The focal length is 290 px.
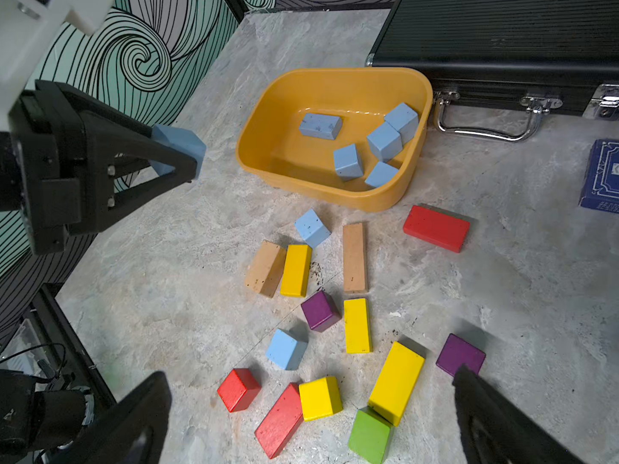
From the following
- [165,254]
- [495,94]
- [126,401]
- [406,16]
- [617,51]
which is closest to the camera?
[126,401]

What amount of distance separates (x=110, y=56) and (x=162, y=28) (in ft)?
0.421

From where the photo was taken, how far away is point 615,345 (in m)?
0.237

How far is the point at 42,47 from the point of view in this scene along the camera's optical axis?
129 millimetres

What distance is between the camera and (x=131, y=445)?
82 mm

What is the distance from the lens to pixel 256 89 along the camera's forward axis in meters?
0.526

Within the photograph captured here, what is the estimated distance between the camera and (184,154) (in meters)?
0.205

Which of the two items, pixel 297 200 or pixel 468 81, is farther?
pixel 297 200

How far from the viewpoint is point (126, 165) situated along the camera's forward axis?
18.9 centimetres

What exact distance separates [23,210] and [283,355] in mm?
240

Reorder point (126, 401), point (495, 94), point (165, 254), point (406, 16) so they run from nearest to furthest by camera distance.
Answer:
point (126, 401) → point (495, 94) → point (406, 16) → point (165, 254)

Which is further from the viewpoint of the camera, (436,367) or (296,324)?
(296,324)

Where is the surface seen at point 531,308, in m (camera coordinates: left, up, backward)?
(-0.200, -0.065, -0.266)

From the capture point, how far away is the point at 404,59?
1.112ft

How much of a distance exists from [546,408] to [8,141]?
1.298ft

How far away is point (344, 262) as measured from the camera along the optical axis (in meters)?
0.331

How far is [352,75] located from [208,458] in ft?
1.514

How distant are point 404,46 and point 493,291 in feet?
0.905

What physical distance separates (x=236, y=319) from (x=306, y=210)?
0.161 m

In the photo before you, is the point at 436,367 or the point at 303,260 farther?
the point at 303,260

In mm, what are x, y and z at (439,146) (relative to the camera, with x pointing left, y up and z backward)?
(-159, 98, -354)

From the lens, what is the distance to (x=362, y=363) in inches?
11.82

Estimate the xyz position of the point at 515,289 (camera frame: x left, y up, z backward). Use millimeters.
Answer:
(-192, -50, -275)
